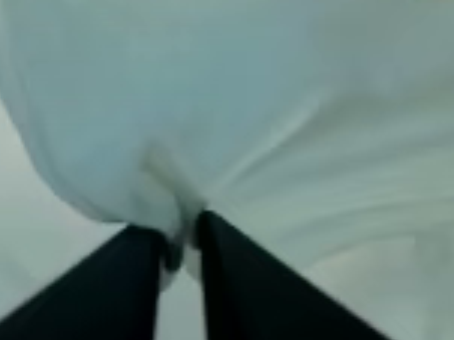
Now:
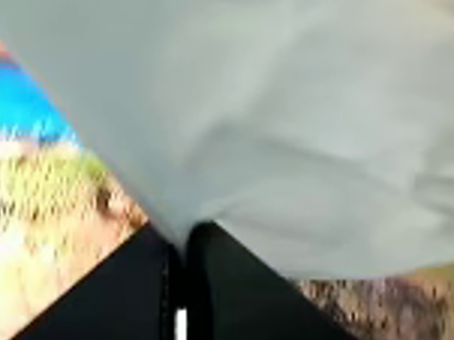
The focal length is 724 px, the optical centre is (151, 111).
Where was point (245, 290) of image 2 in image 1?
on the gripper
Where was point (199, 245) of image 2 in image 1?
on the gripper
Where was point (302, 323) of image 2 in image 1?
on the gripper
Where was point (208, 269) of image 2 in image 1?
on the gripper
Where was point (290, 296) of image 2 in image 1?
on the gripper
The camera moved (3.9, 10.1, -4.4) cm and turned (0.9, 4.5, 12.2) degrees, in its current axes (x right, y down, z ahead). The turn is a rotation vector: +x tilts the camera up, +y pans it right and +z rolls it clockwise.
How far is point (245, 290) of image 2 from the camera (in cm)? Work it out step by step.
Match in image 1: it moves with the camera, so can't triangulate
Depth ≈ 12.4 cm
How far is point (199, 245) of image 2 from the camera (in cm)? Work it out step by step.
Match in image 1: it moves with the camera, so can't triangulate
Depth ≈ 14.5 cm
